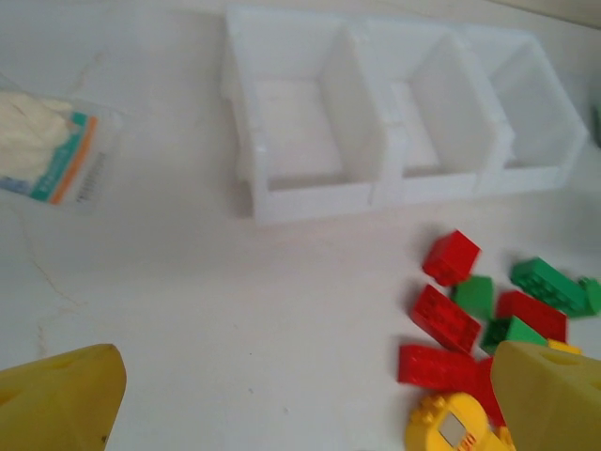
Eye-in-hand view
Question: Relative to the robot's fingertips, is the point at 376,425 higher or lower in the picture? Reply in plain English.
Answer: In the picture, the point at 376,425 appears lower than the robot's fingertips.

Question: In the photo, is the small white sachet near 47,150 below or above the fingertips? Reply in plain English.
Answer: The small white sachet near 47,150 appears above the fingertips in the photo.

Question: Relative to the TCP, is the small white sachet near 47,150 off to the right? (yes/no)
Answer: No

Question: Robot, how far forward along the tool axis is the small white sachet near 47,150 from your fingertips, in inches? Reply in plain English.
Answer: Measured along the approach axis, the fingertips are short of the small white sachet near 47,150 by 8.5 inches.

